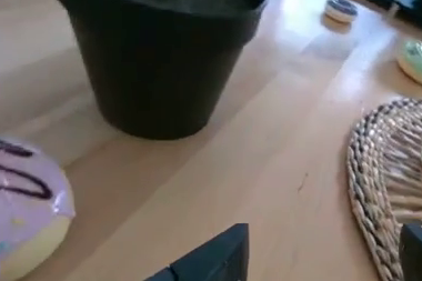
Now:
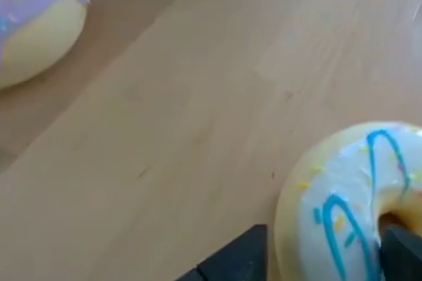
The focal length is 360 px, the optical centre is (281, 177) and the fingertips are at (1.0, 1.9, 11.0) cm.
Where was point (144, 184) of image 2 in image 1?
out of view
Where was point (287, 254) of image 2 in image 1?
out of view
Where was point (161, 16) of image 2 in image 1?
[133, 215]
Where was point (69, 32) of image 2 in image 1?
[55, 240]
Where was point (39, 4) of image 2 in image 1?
[38, 226]
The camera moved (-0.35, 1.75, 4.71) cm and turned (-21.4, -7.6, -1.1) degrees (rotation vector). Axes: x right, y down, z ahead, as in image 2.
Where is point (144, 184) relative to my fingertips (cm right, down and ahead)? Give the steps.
Match in image 1: out of view, so can't triangulate
Estimated depth ~ 13.1 cm
Right of the camera = (x - centre x) * depth / focal length = (144 - 281) * 13.1 / 360 = -5.0 cm
Down from the camera = (y - centre y) * depth / focal length = (184 - 177) * 13.1 / 360 = 0.3 cm
From the fingertips = (right, down, depth) - fingertips = (-5.0, 0.3, 13.1) - (1.0, 1.9, 11.0) = (-6.0, -1.6, 2.1) cm
Would the fingertips close on that exact spot? no
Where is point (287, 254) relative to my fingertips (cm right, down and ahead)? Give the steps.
Match in image 1: out of view, so can't triangulate
Estimated depth ~ 11.1 cm
Right of the camera = (x - centre x) * depth / focal length = (287 - 281) * 11.1 / 360 = 0.2 cm
Down from the camera = (y - centre y) * depth / focal length = (254 - 177) * 11.1 / 360 = 2.4 cm
From the fingertips = (right, down, depth) - fingertips = (0.2, 2.4, 11.1) - (1.0, 1.9, 11.0) = (-0.8, 0.5, 0.1) cm
Would the fingertips close on that exact spot? yes
